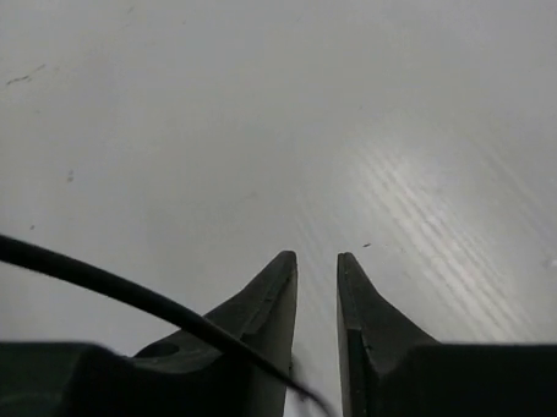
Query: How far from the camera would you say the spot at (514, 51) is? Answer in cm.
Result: 21.0 centimetres, roughly.
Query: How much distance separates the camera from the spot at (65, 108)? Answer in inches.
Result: The camera is 14.1 inches from the spot at (65, 108).
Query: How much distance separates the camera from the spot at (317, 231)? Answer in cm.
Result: The spot at (317, 231) sits about 22.8 centimetres away.
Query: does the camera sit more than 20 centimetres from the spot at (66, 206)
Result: Yes.
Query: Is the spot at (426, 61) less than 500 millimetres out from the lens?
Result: Yes.
